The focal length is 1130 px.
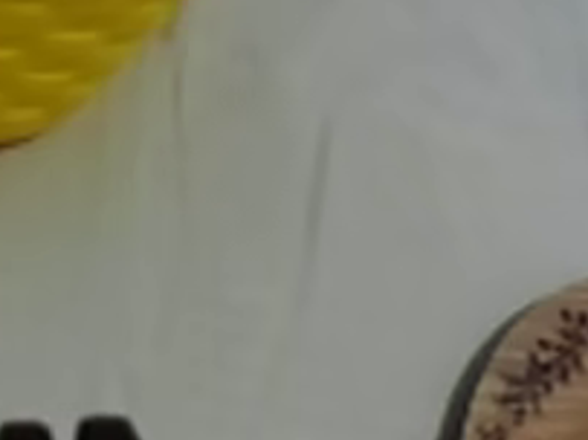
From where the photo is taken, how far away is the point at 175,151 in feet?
1.558

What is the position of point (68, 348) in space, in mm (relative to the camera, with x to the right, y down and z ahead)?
(-80, 46, 392)

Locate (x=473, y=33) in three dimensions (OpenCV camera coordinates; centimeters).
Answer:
(10.3, -10.4, 62.1)

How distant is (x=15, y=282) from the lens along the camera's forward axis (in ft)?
1.313

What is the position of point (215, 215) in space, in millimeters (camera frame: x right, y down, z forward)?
(-32, -2, 460)

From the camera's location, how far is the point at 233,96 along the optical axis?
1.679 ft

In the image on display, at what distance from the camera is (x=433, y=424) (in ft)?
1.432

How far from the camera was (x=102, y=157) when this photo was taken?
0.458m

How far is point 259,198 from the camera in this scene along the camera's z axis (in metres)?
0.477

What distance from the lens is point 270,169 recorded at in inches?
19.31

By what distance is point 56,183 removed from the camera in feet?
1.437

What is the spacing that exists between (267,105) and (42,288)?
0.159 metres

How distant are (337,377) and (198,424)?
0.214 feet

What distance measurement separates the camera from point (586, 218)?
1.838ft
